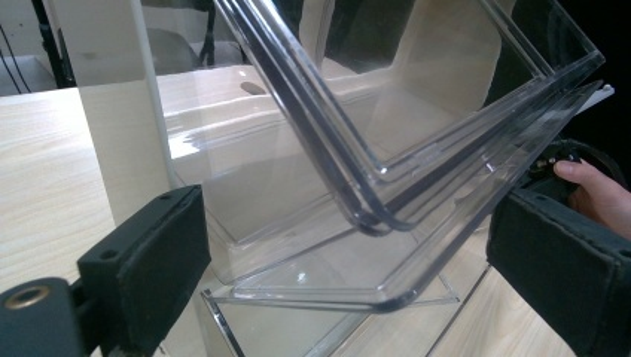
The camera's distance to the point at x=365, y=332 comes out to 248 millimeters.
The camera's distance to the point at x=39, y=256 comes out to 237 millimeters.
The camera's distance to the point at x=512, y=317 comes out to 290 millimeters.
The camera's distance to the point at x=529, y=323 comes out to 289 millimeters.
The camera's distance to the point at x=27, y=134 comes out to 328 millimeters.
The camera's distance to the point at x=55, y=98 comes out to 382 millimeters.
